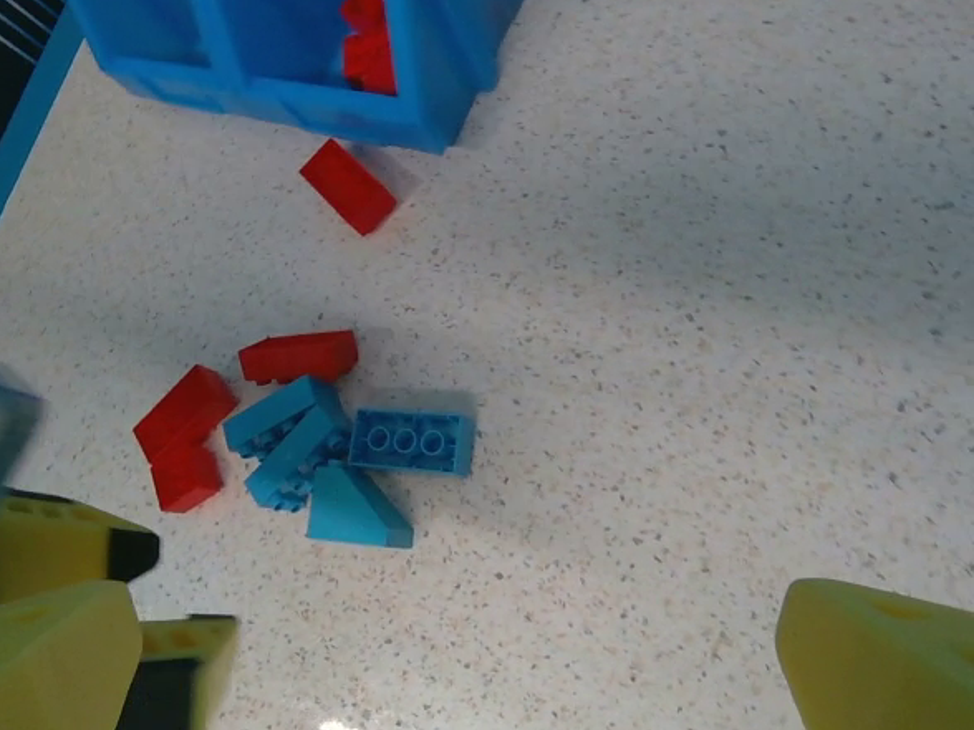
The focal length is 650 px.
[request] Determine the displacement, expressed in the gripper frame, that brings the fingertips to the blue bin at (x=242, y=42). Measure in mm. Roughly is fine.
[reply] left by 132 / up by 80 / forward by 387
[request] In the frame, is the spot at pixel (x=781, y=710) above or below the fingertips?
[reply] below
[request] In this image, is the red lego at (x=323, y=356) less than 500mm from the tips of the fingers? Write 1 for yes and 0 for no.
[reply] 1
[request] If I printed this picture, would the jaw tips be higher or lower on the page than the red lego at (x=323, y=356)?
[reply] lower
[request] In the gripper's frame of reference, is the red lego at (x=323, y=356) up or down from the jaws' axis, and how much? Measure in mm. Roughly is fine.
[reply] down by 84
